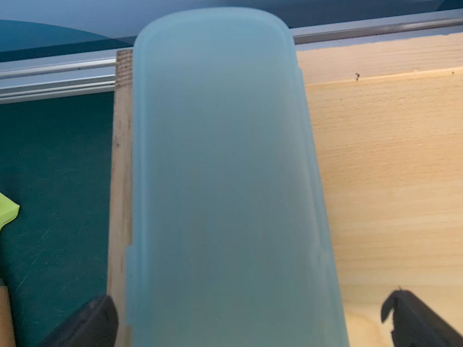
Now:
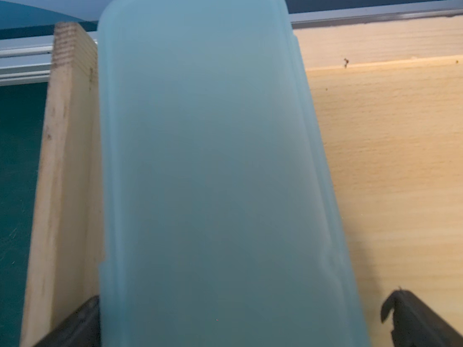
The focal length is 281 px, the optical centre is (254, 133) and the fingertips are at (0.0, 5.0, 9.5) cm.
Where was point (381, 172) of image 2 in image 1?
[390, 169]
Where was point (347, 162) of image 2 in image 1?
[361, 161]
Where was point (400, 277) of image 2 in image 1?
[408, 257]
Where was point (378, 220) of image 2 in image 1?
[388, 210]
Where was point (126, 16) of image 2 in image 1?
[155, 45]
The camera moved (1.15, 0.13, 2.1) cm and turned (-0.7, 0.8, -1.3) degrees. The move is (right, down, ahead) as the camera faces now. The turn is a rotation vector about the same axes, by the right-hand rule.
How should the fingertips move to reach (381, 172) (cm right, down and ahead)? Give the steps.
Match in image 1: (390, 169)
Lens distortion: small
With the camera's turn undone = (390, 169) rotated by (0.7, -0.8, 1.3) degrees = (384, 168)
Parallax in y = 168 - 172 = -4 px, too small to triangulate
Depth ~ 12.7 cm
Right of the camera = (x - centre x) * depth / focal length = (381 - 254) * 12.7 / 281 = 5.7 cm
Down from the camera = (y - centre y) * depth / focal length = (172 - 133) * 12.7 / 281 = 1.8 cm
Offset = (right, down, depth) - fingertips = (5.7, 1.8, 12.7) - (0.0, 5.0, 9.5) = (5.7, -3.2, 3.2) cm
Between the fingers? no
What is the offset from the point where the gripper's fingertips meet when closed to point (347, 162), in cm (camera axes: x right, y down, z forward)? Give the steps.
Match in image 1: (361, 161)
Lens distortion: small
With the camera's turn undone = (361, 161) rotated by (0.7, -0.8, 1.3) degrees = (356, 160)
Parallax in x = 356 - 347 = 9 px, too small to triangulate
Depth ~ 12.8 cm
Right of the camera = (x - centre x) * depth / focal length = (347 - 254) * 12.8 / 281 = 4.2 cm
Down from the camera = (y - centre y) * depth / focal length = (162 - 133) * 12.8 / 281 = 1.3 cm
Offset = (right, down, depth) - fingertips = (4.2, 1.3, 12.8) - (0.0, 5.0, 9.5) = (4.2, -3.7, 3.3) cm
Between the fingers? no
